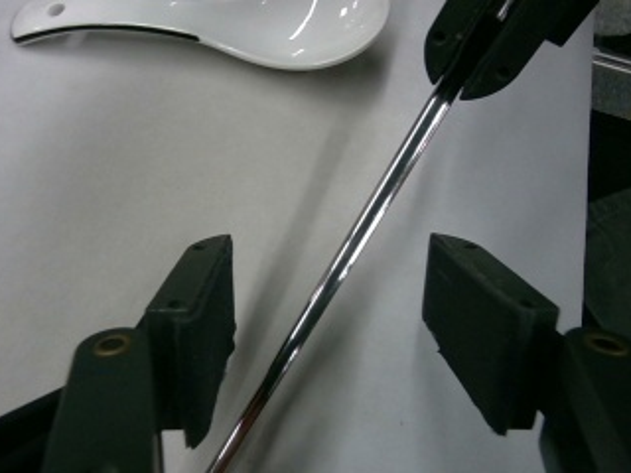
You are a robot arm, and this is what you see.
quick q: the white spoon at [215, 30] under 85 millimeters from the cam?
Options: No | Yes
No
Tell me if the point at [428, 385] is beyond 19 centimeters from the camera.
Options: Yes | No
No
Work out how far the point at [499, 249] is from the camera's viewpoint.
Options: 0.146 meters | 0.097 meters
0.146 meters
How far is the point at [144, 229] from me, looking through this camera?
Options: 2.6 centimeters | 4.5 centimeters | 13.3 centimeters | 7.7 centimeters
13.3 centimeters
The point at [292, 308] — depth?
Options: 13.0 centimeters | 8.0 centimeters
13.0 centimeters
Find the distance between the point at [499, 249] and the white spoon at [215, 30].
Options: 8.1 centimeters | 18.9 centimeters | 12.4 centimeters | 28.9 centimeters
12.4 centimeters
